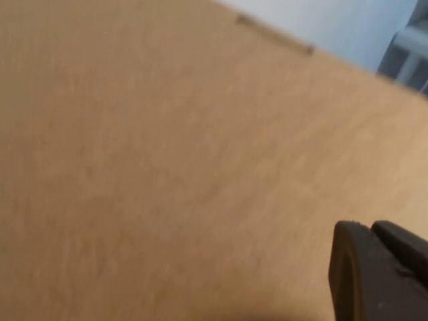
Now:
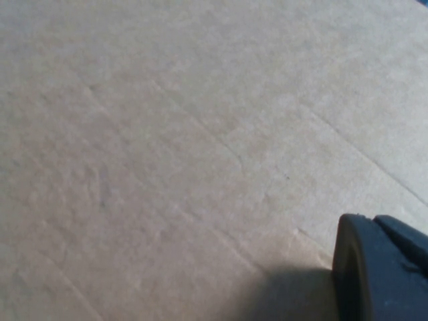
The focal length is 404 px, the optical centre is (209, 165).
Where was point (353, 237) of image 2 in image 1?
on the gripper
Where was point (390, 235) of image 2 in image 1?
on the gripper
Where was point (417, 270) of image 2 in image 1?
on the gripper
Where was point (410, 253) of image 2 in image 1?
on the gripper
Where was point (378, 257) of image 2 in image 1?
on the gripper
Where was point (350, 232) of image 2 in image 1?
on the gripper
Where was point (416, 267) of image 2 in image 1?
on the gripper
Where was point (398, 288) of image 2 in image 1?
on the gripper
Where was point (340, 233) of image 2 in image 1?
on the gripper
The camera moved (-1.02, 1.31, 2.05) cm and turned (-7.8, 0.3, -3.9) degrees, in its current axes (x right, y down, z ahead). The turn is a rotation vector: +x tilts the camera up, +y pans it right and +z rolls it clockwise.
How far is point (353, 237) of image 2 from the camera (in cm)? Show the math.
In image 1: it moves with the camera, so can't triangulate
Estimated depth: about 10.0 cm
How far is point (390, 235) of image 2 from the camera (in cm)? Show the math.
In image 1: it moves with the camera, so can't triangulate
Estimated depth: about 10.3 cm
